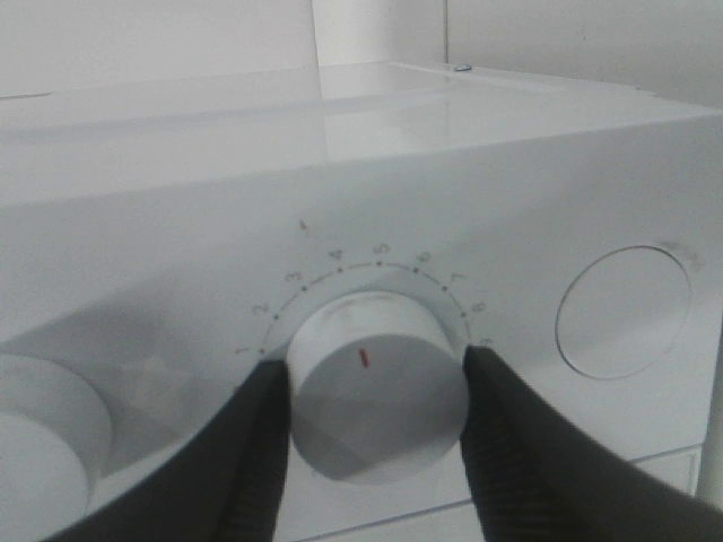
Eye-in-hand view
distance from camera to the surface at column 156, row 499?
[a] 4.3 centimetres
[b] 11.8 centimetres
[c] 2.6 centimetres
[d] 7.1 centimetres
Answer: [d] 7.1 centimetres
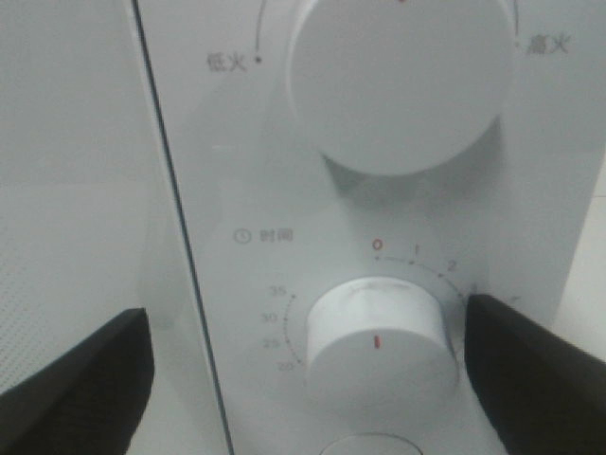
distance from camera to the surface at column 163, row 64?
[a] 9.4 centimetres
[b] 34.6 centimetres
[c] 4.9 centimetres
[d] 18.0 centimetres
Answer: [a] 9.4 centimetres
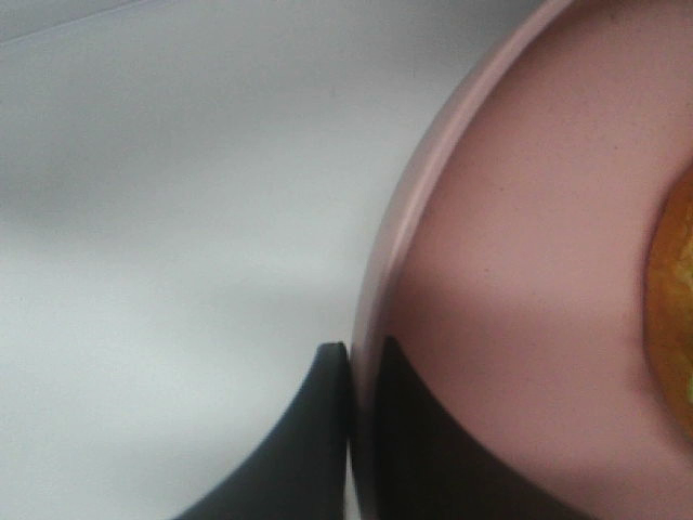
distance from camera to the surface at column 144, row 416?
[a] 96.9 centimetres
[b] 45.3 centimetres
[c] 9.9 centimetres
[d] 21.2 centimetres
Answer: [d] 21.2 centimetres
